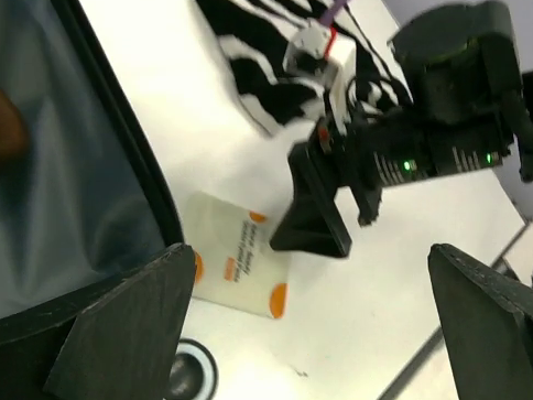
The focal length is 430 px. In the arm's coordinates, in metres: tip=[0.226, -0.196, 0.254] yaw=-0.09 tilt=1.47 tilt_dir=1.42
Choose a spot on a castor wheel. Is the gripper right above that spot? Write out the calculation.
Castor wheel: pixel (191, 388)
Spot straight below the gripper: (141, 366)
Gap right in the picture ≈ 0.027 m
Gap up in the picture ≈ -0.019 m
Picture right, in the arm's axes = (cos(yaw), sin(yaw)) = (cos(-0.09), sin(-0.09)) = (0.996, -0.090)
Picture up, in the arm's axes = (-sin(yaw), cos(yaw)) = (0.090, 0.996)
Move = gap right · picture right + gap up · picture up = 0.027 · (0.996, -0.090) + (-0.019) · (0.090, 0.996) = (0.025, -0.021) m
Goal = tip + move = (0.226, -0.196) + (0.025, -0.021) = (0.251, -0.217) m
Distance to move = √(0.025² + (-0.021)²) = 0.033 m
Lined up (within 0.02 m)? 0.033 ≥ 0.02, so no
